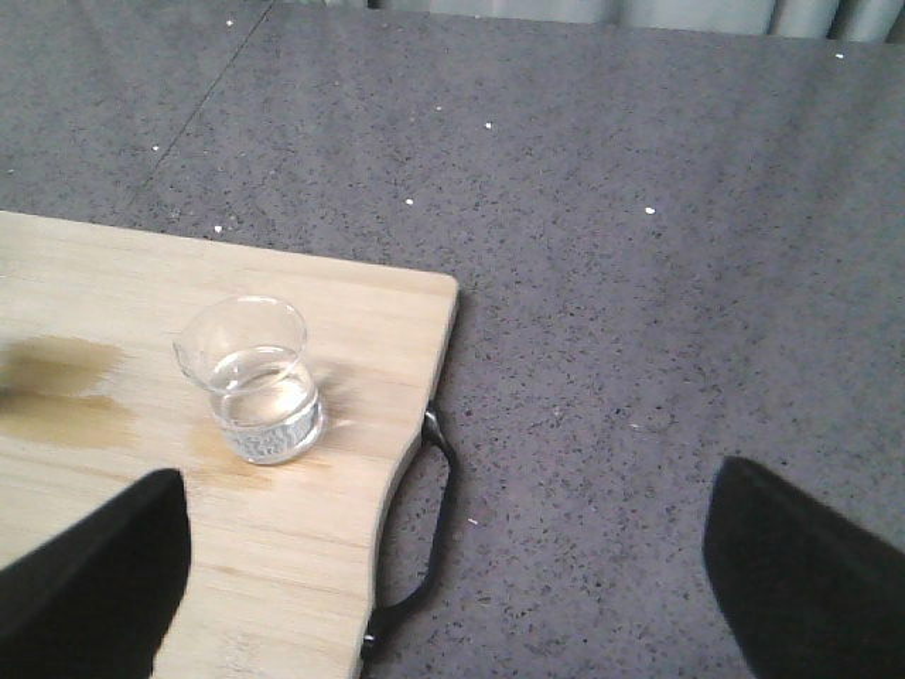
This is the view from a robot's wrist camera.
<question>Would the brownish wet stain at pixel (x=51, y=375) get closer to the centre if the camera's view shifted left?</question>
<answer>Yes</answer>
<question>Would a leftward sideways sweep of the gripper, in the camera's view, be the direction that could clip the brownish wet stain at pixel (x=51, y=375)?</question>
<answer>Yes</answer>
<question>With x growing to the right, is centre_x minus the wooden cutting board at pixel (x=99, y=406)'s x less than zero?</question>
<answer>No</answer>
